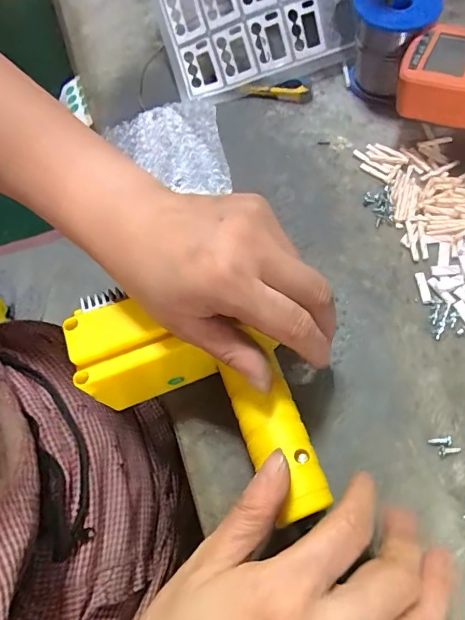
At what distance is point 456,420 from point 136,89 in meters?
0.385

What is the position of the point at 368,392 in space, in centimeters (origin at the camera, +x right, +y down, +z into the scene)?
(8.7, 5.3, 24.5)

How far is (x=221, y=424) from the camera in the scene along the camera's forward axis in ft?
0.833

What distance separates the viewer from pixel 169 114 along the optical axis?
1.180 ft

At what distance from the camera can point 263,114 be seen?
37.9cm

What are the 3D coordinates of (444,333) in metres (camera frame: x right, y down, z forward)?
(0.141, 0.016, 0.253)

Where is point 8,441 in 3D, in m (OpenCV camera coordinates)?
(-0.135, 0.085, 0.284)

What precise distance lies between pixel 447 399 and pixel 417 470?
48mm

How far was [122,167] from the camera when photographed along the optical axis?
24.4 centimetres

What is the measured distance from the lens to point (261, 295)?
0.630ft

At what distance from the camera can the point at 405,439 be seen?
0.228 meters

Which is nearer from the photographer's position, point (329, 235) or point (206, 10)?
point (329, 235)

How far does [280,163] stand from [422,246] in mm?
136

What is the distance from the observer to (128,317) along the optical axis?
0.804 ft

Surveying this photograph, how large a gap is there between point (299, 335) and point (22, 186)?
0.577ft

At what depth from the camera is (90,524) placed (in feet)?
1.074

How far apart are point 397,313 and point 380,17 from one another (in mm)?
232

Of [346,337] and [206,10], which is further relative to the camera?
[206,10]

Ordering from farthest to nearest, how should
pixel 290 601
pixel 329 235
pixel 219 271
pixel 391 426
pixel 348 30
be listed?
pixel 348 30 → pixel 329 235 → pixel 391 426 → pixel 219 271 → pixel 290 601

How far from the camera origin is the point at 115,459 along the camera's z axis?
14.28 inches

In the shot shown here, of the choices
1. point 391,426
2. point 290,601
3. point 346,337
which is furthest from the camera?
point 346,337

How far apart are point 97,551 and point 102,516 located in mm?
25

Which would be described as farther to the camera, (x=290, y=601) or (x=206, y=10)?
(x=206, y=10)
